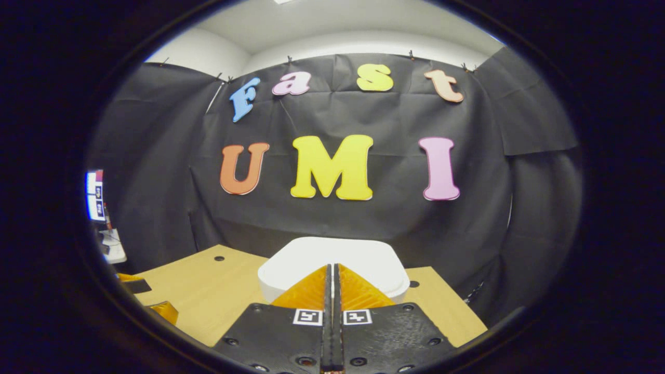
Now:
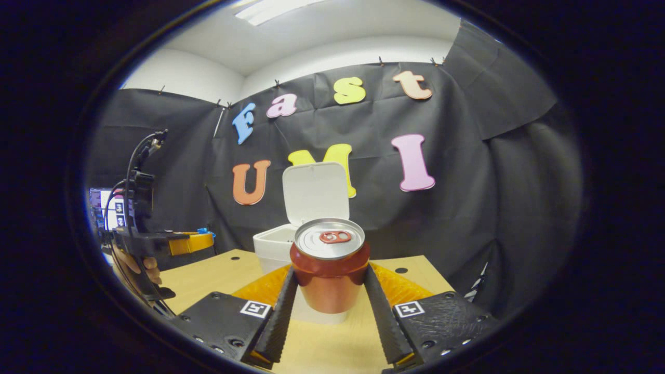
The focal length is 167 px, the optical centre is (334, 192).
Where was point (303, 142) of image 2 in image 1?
[313, 126]
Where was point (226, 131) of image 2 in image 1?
[221, 106]
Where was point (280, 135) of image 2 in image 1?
[285, 116]
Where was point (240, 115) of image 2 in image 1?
[240, 90]
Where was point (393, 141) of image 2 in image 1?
[420, 142]
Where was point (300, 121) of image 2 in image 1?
[312, 103]
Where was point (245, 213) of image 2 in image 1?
[233, 204]
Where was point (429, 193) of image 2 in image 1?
[450, 204]
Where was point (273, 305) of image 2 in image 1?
on the gripper
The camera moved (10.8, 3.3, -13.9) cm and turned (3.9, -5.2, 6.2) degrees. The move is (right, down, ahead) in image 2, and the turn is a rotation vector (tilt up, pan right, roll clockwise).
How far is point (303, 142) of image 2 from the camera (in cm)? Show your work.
Same point in image 1: (313, 126)
Lens distortion: too large to triangulate
Depth by eye ≈ 86.2 cm
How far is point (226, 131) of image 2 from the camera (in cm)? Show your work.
Same point in image 1: (221, 106)
Lens distortion: too large to triangulate
Depth by eye ≈ 101.7 cm
